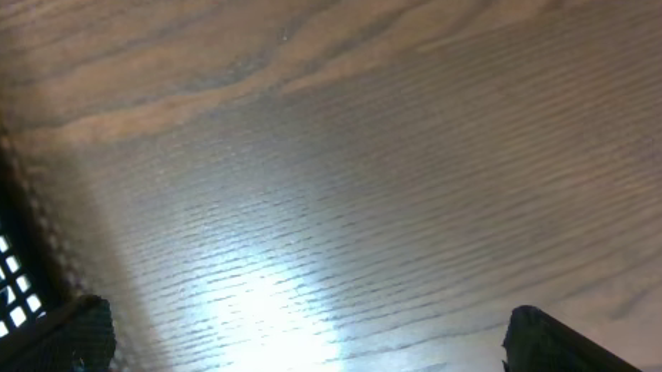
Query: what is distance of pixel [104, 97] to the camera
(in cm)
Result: roughly 24.5 cm
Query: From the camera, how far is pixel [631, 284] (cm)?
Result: roughly 27.5 cm
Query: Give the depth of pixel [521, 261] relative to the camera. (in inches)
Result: roughly 10.6 in
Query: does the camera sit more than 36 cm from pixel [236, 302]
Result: no
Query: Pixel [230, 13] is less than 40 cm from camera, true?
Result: yes
